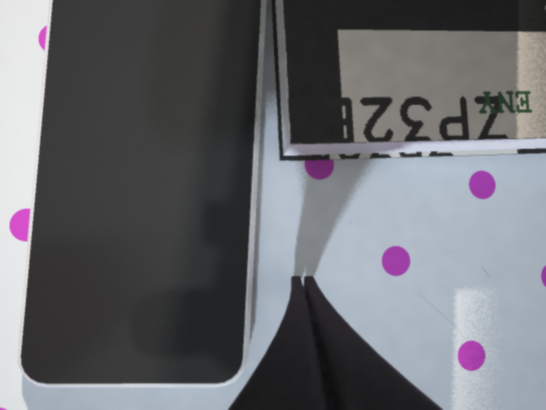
the phone seen at 144,195 distance to camera (cm): 11.1
measured distance the spot at 257,73 to the phone seen at 144,195 (cm): 5.8
larger camera distance the spot at 342,99 or the spot at 362,299: spot at 362,299
